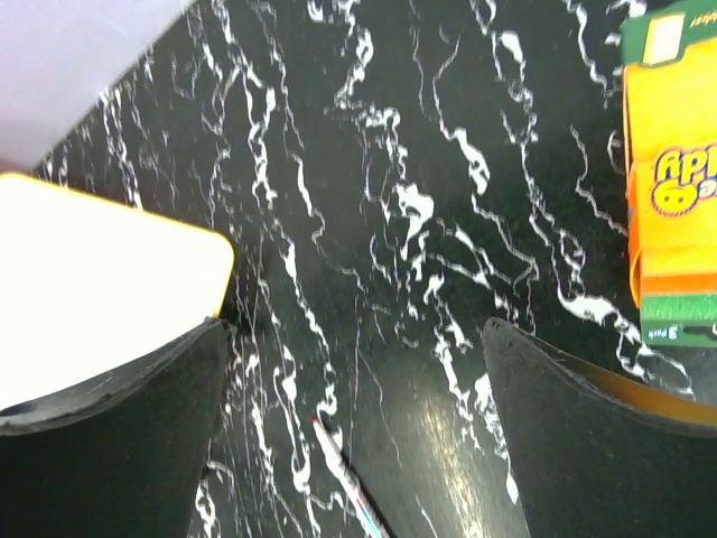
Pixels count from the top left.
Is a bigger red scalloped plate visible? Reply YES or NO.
NO
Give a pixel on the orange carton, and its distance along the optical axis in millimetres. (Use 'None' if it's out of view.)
x=672, y=189, 196mm
